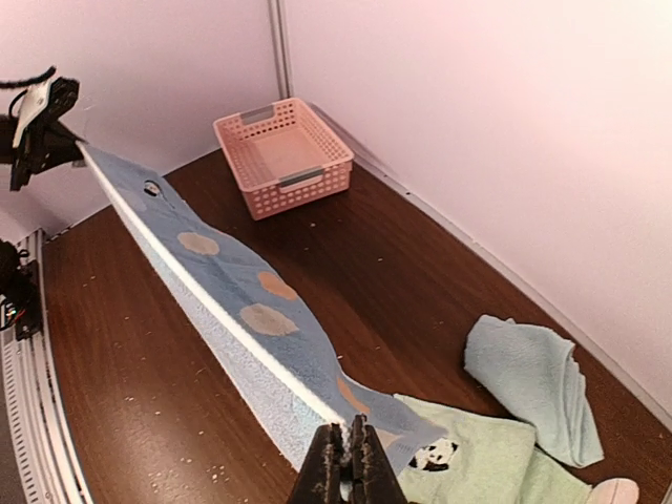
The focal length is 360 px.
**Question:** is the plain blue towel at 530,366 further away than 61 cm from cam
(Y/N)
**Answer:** N

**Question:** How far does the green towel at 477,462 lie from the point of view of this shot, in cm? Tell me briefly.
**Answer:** 34.0 cm, roughly.

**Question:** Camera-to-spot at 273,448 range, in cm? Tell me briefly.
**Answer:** Its depth is about 38.3 cm.

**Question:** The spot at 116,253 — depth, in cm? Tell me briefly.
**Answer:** The camera is 59.8 cm from the spot at 116,253.

